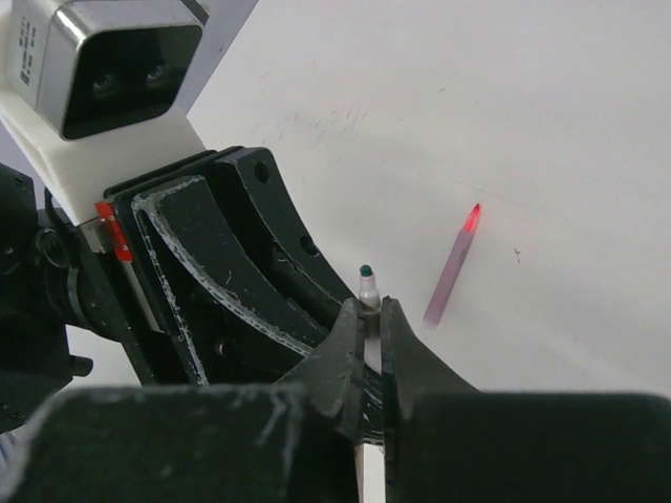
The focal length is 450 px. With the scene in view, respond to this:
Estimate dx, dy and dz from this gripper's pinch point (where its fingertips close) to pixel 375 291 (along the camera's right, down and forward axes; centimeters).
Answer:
(0.0, -0.6, -0.6)

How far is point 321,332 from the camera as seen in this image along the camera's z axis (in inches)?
6.18

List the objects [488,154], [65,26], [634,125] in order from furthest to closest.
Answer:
[488,154] → [634,125] → [65,26]

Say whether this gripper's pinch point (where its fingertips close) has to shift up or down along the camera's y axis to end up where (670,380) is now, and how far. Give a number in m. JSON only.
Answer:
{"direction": "down", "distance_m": 0.058}

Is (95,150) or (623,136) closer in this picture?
(95,150)

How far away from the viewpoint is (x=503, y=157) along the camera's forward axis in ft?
1.16

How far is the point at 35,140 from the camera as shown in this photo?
14.1 centimetres

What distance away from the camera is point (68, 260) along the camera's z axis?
0.19 metres

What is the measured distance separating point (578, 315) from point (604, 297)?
2.1 cm

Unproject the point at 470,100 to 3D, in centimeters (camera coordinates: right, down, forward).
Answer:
(11.9, -13.4, 39.0)

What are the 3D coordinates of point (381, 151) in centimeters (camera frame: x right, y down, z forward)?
(4.4, -9.4, 42.3)

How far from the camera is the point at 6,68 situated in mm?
140

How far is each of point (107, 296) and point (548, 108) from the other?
33.6 centimetres

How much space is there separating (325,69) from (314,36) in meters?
0.06

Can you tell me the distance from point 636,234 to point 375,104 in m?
0.27

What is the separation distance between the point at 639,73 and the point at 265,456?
39.5 cm

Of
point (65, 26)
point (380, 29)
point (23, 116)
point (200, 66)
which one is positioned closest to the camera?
point (65, 26)

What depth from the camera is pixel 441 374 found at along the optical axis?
0.08 metres

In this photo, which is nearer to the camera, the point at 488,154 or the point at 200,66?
the point at 488,154

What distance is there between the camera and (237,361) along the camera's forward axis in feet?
0.56

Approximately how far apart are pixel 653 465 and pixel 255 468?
0.091 feet

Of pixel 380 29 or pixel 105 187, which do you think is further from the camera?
pixel 380 29

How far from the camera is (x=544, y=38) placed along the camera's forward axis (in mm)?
370

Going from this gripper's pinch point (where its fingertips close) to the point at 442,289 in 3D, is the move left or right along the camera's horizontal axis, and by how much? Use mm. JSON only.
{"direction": "right", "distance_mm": 69}

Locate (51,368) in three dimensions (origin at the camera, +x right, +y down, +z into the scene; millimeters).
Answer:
(-135, 56, 229)

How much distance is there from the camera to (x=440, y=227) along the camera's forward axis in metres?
0.36

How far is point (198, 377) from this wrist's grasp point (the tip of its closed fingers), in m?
0.07
